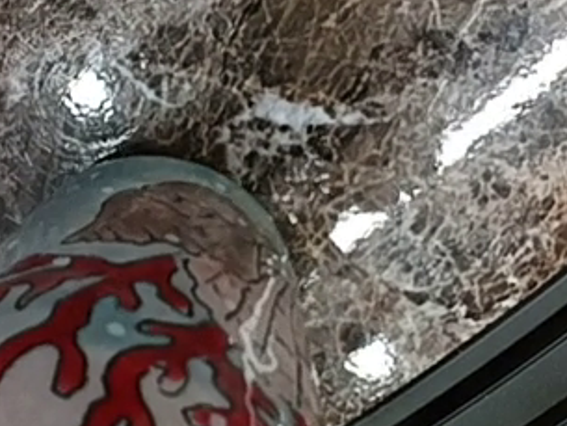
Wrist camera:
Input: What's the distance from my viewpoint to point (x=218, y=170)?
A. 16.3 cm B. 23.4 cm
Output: A
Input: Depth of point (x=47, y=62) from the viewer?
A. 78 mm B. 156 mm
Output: B
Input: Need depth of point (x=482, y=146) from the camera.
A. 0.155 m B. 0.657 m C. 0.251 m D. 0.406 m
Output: A
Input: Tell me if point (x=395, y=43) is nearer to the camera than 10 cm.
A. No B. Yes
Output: A
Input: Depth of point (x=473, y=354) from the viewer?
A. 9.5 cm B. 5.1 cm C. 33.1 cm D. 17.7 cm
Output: D
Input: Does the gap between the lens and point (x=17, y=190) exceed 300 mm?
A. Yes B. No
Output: B
